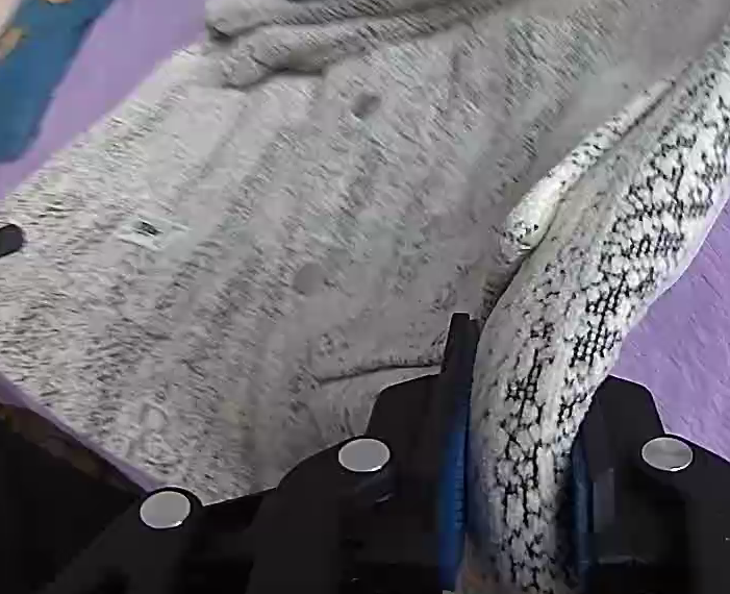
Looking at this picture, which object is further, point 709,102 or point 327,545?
point 709,102

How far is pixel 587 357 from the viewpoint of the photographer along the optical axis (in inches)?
3.73

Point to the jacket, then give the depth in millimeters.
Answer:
(315,192), 366 millimeters

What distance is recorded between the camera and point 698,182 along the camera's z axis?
10.7 cm

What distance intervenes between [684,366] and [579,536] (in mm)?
151

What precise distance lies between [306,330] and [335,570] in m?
0.258

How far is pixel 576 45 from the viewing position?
11.13 inches

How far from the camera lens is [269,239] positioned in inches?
14.75

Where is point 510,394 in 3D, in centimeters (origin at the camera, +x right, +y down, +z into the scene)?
(2.1, 1.5, 9.4)

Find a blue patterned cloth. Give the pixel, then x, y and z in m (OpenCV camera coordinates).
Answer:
(33,46), at (-0.611, -0.399, 0.974)

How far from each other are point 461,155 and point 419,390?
22.9 centimetres

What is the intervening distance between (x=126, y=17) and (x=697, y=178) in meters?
0.985

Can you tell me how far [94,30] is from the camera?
98.3 cm

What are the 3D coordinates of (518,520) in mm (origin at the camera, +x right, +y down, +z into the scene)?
(20, 32, 85)

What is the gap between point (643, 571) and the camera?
0.220 feet

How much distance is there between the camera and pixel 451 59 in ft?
1.114

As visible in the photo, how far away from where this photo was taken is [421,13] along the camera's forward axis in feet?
1.135

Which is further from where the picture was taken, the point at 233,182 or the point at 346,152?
the point at 233,182
